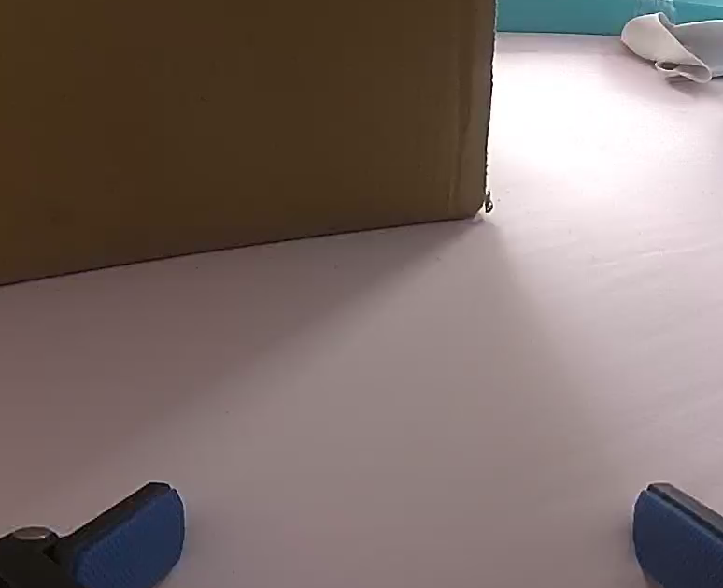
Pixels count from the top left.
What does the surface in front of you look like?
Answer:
Smooth, pale pinkish-white
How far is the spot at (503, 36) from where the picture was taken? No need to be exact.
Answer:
48 centimetres.
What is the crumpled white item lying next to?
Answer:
It is lying next to a teal object or surface at the back.
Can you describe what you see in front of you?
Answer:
A large brown cardboard box stands on a pale, smooth surface, with light coming from behind it and casting a shadow forward. A crumpled white cloth-like item lies in the upper right near something teal. My two blue-padded gripper fingers are open at the bottom of the view, with nothing between them.
